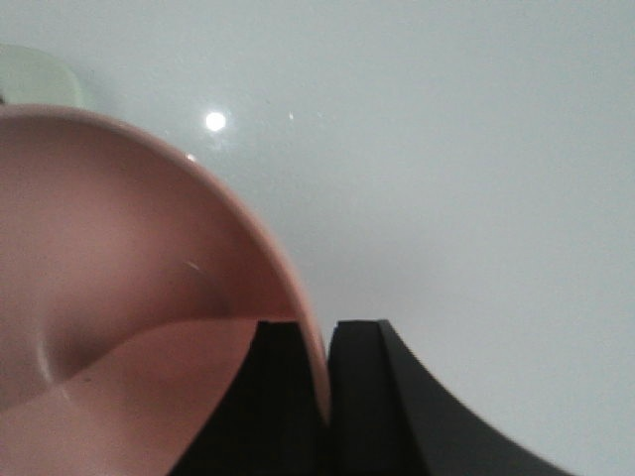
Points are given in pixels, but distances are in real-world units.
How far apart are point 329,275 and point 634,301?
150mm

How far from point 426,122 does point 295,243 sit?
10.0cm

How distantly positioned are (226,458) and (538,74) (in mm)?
274

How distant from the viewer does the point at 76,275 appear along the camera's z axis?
6.01 inches

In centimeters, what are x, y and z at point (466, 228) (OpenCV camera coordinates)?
(8.0, 0.1, 25.9)

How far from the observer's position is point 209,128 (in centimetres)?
28.6

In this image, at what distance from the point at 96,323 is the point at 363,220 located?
5.80 inches

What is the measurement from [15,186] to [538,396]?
233mm

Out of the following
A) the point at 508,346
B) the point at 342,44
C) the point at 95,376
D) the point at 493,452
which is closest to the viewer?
the point at 493,452

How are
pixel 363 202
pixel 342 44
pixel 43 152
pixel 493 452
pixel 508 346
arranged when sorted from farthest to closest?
pixel 342 44, pixel 363 202, pixel 508 346, pixel 43 152, pixel 493 452

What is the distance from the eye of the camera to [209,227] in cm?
14.6

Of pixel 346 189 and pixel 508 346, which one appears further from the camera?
pixel 346 189

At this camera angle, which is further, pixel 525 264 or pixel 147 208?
pixel 525 264

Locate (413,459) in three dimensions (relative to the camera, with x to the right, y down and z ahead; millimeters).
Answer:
(14, 33, 71)

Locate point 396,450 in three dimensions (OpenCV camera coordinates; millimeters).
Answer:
(13, 34, 76)

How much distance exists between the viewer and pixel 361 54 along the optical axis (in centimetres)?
29.0

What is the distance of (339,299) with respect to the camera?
254 mm

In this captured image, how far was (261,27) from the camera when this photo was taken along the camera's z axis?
0.989 feet

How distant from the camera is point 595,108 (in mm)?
268

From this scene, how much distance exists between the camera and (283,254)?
0.841 feet

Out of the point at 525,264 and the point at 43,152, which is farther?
the point at 525,264

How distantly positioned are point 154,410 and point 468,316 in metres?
0.158

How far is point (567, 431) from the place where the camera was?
0.231m
